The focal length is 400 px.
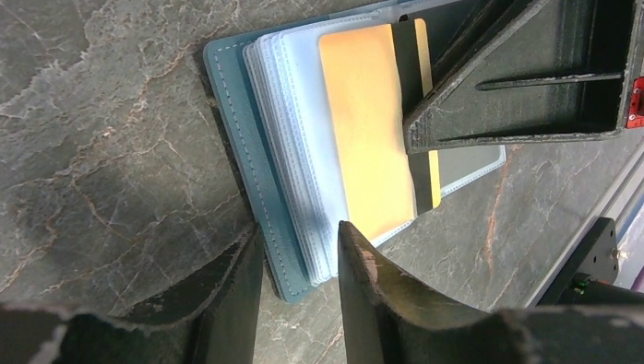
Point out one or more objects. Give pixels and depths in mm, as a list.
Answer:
- sleeves (368, 125): 161 mm

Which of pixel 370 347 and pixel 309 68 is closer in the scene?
pixel 370 347

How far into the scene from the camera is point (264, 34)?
0.142 metres

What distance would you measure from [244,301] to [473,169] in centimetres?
16.1

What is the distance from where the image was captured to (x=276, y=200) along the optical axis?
5.84 inches

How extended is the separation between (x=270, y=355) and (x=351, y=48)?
126mm

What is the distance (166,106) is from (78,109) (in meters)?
0.025

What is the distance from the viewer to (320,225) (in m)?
0.152

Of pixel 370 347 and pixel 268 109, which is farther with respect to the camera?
pixel 268 109

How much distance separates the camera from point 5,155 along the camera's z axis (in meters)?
0.102

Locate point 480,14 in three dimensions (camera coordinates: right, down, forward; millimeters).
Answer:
(67, -71, 172)

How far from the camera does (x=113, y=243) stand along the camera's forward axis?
121 mm

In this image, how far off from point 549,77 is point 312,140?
0.316 ft

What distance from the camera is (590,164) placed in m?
0.352

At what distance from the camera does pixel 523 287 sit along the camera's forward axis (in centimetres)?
29.6

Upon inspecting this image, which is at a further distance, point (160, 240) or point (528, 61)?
point (528, 61)

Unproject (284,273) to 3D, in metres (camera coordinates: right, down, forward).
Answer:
(-0.015, 0.036, 0.156)

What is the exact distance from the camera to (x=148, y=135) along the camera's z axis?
0.407 feet
